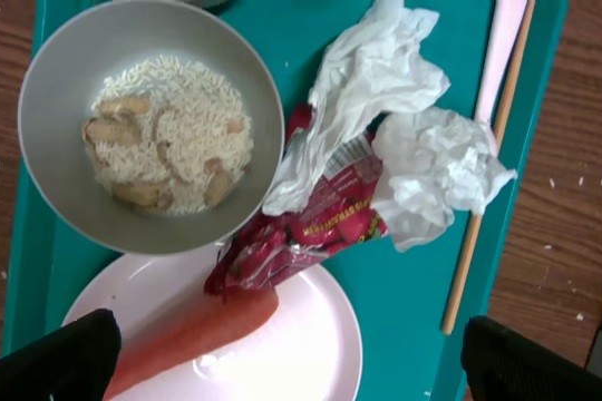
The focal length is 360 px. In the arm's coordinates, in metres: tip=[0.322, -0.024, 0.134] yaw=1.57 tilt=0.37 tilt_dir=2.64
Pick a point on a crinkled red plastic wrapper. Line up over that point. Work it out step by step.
Crinkled red plastic wrapper: pixel (280, 244)
Spot straight below the gripper: (258, 246)
Offset right in the picture ≈ 0.011 m
Offset up in the picture ≈ 0.000 m
Picture right, in the arm's axes = (cos(yaw), sin(yaw)) = (cos(1.57), sin(1.57)) = (0.001, 1.000)
Picture up, in the arm's axes = (-sin(yaw), cos(yaw)) = (-1.000, 0.001)
Move = offset right × picture right + offset up × picture up = 0.011 × (0.001, 1.000) + 0.000 × (-1.000, 0.001) = (0.000, 0.011) m
Target = tip + move = (0.322, -0.024) + (0.000, 0.011) = (0.322, -0.013) m
Length of the move = √(0.000² + 0.011²) = 0.011 m
Already lined up (within 0.02 m)? 0.011 < 0.02, so yes
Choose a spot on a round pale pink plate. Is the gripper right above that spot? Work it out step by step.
Round pale pink plate: pixel (294, 362)
Spot straight below the gripper: (258, 246)
Offset right in the picture ≈ 0.029 m
Offset up in the picture ≈ -0.097 m
Picture right, in the arm's axes = (cos(yaw), sin(yaw)) = (cos(1.57), sin(1.57)) = (0.001, 1.000)
Picture up, in the arm's axes = (-sin(yaw), cos(yaw)) = (-1.000, 0.001)
Move = offset right × picture right + offset up × picture up = 0.029 × (0.001, 1.000) + (-0.097) × (-1.000, 0.001) = (0.097, 0.029) m
Target = tip + move = (0.322, -0.024) + (0.097, 0.029) = (0.419, 0.005) m
Length of the move = √(0.097² + 0.029²) = 0.101 m
Lined up (within 0.02 m)? 0.101 ≥ 0.02, so no
